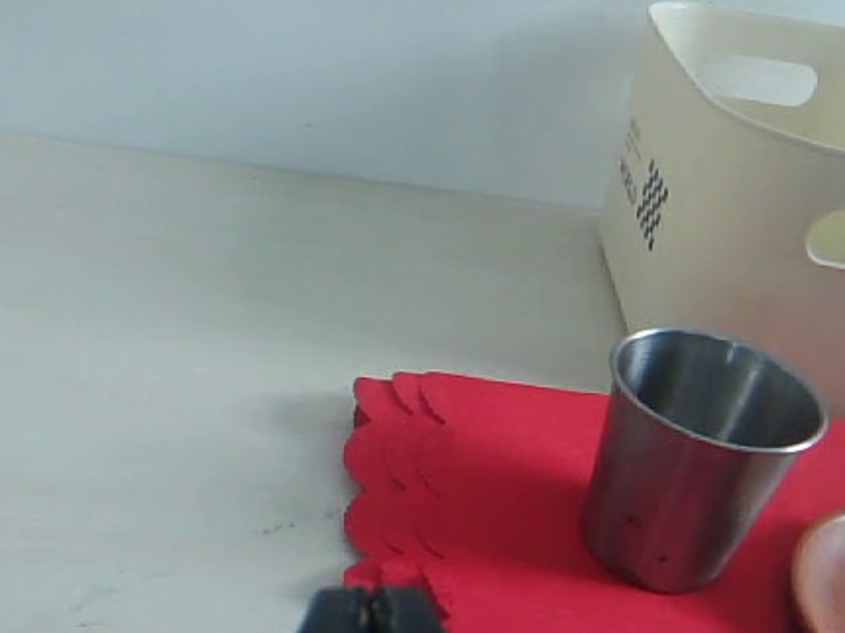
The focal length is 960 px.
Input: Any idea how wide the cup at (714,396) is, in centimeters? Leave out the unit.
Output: 6.1
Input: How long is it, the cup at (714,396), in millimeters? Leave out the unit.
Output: 96
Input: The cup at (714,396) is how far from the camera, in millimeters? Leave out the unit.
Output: 360
